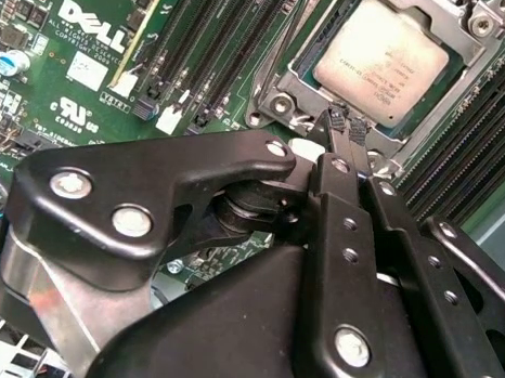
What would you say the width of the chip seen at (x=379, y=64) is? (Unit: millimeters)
That'd be about 42 mm.
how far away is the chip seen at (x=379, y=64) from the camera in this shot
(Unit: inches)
About 6.6 in.
